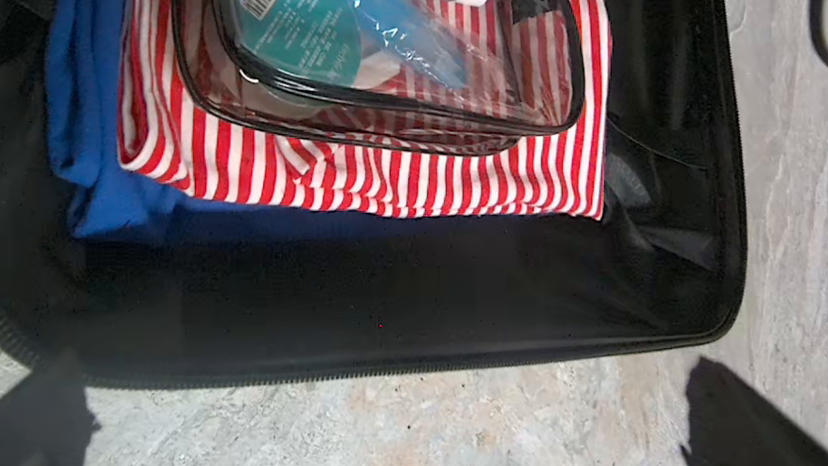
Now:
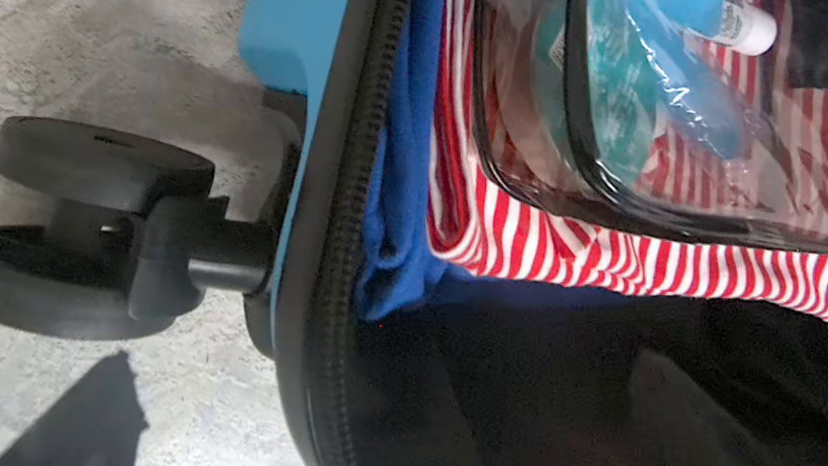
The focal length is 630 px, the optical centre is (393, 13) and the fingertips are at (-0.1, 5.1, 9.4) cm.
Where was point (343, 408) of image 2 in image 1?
out of view
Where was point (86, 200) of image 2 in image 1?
out of view
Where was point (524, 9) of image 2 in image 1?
out of view
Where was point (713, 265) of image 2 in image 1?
[465, 178]
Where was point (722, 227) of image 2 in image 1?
[456, 138]
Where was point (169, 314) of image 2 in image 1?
out of view
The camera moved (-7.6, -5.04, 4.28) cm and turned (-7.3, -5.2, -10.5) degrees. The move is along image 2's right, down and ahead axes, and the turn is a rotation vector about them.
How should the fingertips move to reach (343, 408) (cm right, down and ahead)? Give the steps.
Same point in image 1: out of view, so can't triangulate
Depth by eye ≈ 11.7 cm
Right of the camera ≈ -0.9 cm
Down from the camera ≈ 6.8 cm
Offset = (right, down, depth) − fingertips = (-0.9, 6.8, 11.7) − (-0.1, 5.1, 9.4) = (-0.8, 1.7, 2.3) cm
Between the fingers? no
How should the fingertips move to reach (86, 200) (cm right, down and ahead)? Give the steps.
Same point in image 1: out of view, so can't triangulate
Depth by eye ≈ 15.0 cm
Right of the camera ≈ -7.3 cm
Down from the camera ≈ 4.1 cm
Offset = (right, down, depth) − fingertips = (-7.3, 4.1, 15.0) − (-0.1, 5.1, 9.4) = (-7.2, -1.0, 5.6) cm
Between the fingers? no
